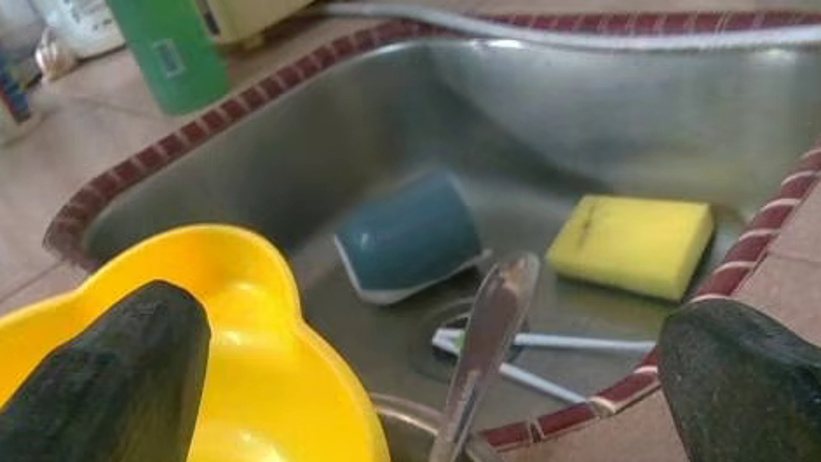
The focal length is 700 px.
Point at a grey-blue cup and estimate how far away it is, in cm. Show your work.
Pixel: (408, 237)
Opposite edges: (347, 268), (468, 211)
Size in pixels = sqrt((468 - 347)**2 + (268 - 211)**2) = 134 px
Real size ~ 9.6 cm
Distance from the camera = focal length * real size / size in pixels = 700 * 9.6 / 134 = 50.1 cm
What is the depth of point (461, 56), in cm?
53.7
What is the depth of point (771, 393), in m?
0.075
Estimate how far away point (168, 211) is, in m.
0.513
